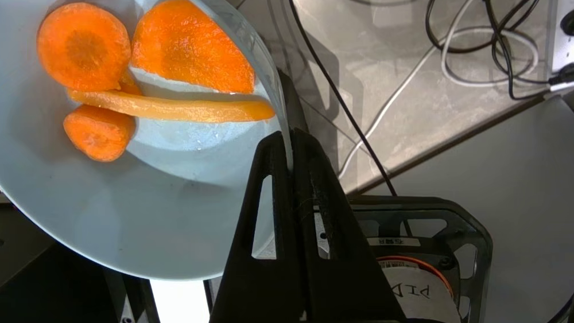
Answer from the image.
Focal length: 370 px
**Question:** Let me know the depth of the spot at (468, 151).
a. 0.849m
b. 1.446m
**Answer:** a

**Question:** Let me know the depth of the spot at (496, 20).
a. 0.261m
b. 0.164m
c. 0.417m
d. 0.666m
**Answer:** d

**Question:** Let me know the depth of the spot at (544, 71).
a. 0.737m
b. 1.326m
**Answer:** a

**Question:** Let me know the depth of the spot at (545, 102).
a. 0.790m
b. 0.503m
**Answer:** a

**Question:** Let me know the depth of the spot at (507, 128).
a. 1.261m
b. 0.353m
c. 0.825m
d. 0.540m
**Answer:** c

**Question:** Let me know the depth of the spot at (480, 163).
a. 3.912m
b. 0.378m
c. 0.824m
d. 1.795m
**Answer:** c

